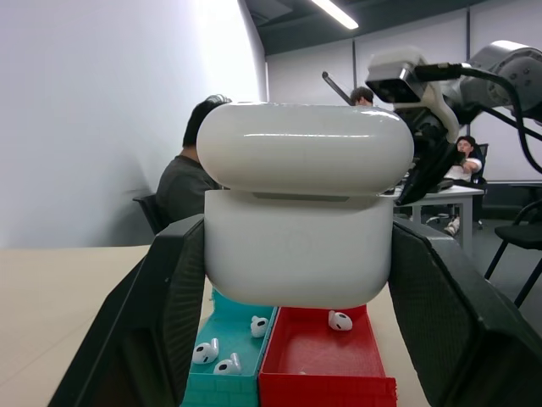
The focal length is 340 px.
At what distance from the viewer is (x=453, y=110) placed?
1.124 feet

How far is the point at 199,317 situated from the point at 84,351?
0.029m

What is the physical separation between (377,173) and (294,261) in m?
0.030

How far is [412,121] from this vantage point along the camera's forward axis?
12.63 inches

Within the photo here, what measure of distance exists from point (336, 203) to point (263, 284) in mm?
28

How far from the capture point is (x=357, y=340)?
11.61 inches

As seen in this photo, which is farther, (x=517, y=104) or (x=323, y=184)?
(x=517, y=104)

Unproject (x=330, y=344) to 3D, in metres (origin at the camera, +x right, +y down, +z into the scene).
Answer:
(0.054, 0.123, 0.292)

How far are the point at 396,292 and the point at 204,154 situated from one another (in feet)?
0.203

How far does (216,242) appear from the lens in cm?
9.0

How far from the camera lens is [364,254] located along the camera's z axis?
8.5 centimetres

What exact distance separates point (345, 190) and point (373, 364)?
0.749ft

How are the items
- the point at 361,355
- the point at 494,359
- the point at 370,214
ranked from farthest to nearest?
the point at 361,355, the point at 370,214, the point at 494,359

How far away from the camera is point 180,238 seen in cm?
7.9

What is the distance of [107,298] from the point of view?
66mm

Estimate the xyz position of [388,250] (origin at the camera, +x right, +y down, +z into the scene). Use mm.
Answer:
(32, 12, 88)

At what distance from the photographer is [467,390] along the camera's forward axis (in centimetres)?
6.5

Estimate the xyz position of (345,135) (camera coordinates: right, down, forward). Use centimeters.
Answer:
(1.8, -1.6, 7.7)

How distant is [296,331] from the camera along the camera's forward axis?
0.317m

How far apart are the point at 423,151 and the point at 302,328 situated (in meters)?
0.208

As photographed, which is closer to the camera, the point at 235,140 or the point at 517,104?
the point at 235,140

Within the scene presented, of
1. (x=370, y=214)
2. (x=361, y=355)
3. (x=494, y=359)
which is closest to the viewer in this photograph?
(x=494, y=359)

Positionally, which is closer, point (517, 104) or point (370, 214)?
point (370, 214)
